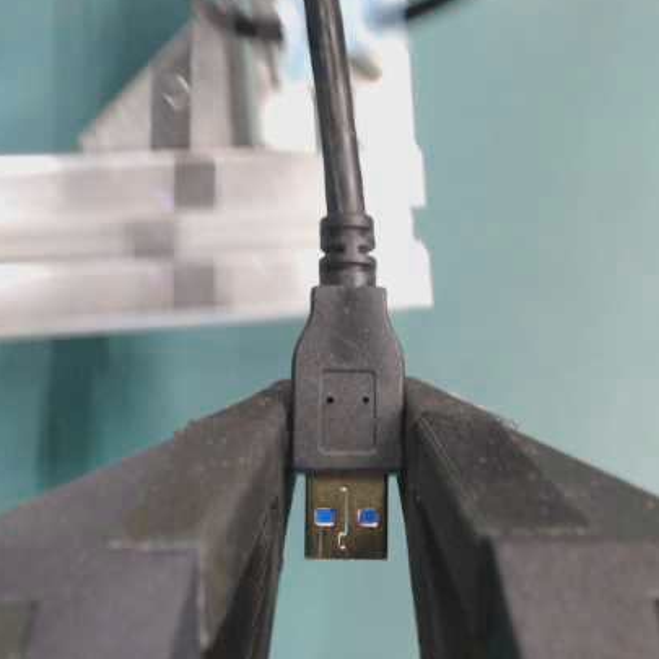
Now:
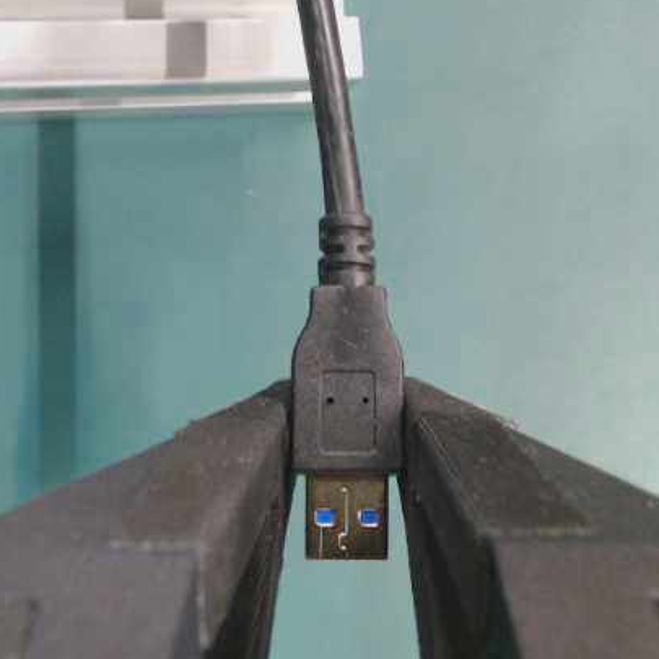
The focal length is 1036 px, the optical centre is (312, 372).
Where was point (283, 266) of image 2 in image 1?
hidden
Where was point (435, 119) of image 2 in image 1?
[492, 315]
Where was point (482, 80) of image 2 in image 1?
[538, 275]
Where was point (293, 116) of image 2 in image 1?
hidden
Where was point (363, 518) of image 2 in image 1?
moved
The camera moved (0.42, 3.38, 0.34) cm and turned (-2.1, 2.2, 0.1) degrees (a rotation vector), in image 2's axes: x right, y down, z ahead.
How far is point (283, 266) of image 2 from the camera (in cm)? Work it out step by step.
In image 1: hidden, so can't triangulate
Depth by eye ≈ 21.7 cm
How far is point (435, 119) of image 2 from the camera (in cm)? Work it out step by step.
In image 1: (492, 315)
Lens distortion: small
Without the rotation = (492, 315) rotated by (2.1, -2.2, -0.1) degrees = (452, 277)
Parallax in y = 277 − 119 = 158 px
Pixels from centre = 277 − 372 = -95 px
Depth = (focal length × move down − pixels from centre × move ahead) / parallax = (1036 × 3.38 − (-95) × 0.34) / 158 = (3501.68 − (-32.3)) / 158 = 3533.98 / 158 = 22.4 cm
